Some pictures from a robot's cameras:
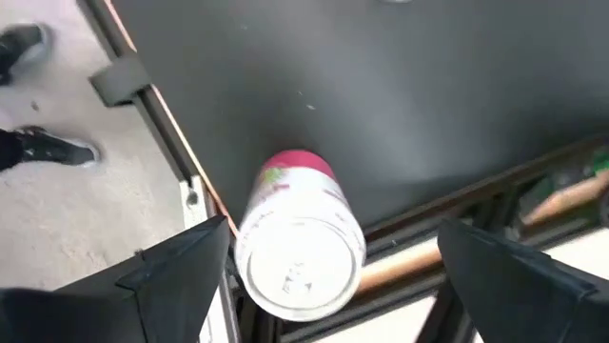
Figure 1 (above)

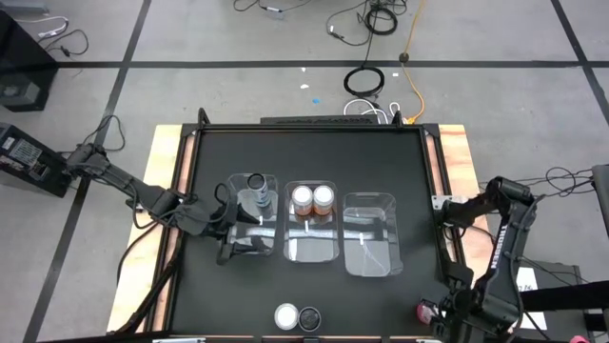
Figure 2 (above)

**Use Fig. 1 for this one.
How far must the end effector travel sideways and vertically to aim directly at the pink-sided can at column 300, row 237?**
Left 1.3 cm; down 2.0 cm.

